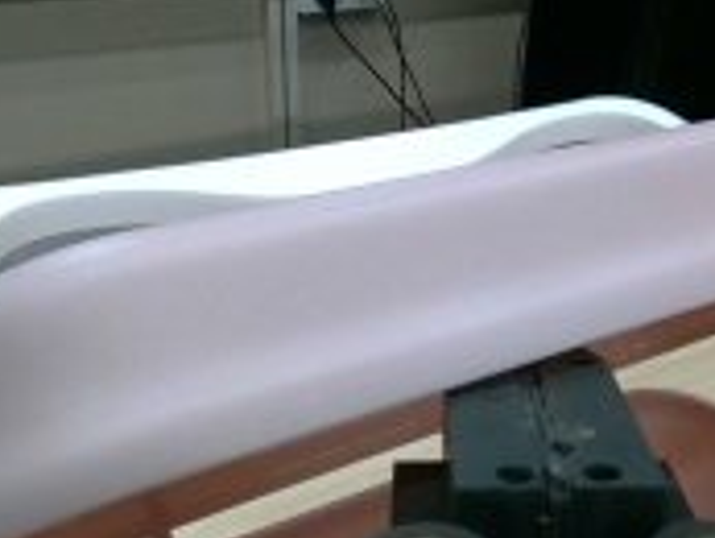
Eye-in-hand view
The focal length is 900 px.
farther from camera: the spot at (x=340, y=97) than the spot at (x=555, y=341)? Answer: yes
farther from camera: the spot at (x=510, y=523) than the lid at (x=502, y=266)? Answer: no
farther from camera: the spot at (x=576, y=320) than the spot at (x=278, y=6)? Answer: no
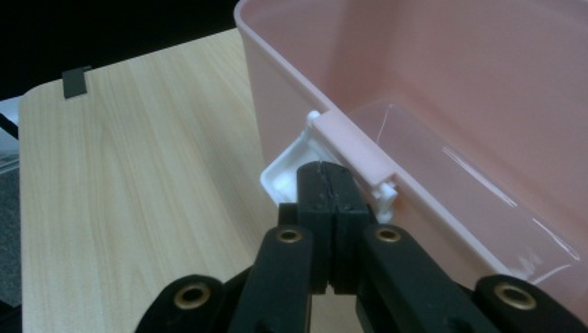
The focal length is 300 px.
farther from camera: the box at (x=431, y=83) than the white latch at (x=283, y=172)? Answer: yes
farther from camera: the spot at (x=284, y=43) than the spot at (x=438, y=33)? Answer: no
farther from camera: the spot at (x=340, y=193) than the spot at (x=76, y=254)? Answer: no
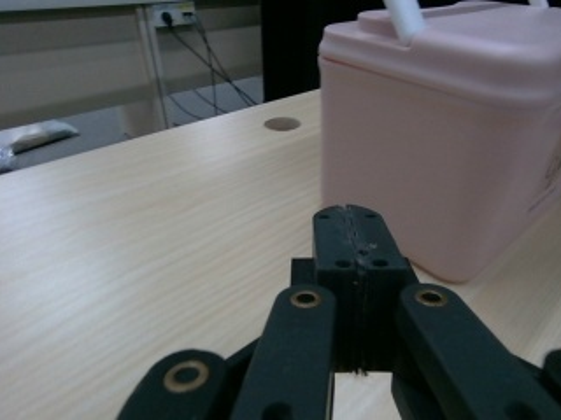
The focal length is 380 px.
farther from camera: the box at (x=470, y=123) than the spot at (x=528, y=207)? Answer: no
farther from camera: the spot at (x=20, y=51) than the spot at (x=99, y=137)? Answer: no
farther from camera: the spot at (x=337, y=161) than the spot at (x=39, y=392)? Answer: yes
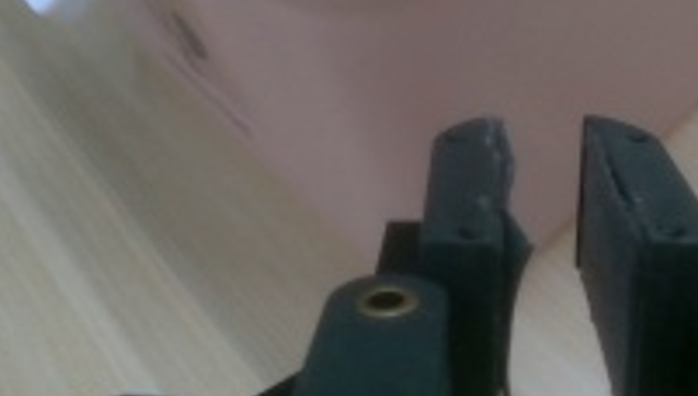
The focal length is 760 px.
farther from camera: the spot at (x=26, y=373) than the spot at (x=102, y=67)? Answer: no
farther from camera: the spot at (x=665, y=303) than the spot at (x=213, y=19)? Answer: no
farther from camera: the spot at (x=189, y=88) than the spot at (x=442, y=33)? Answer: yes
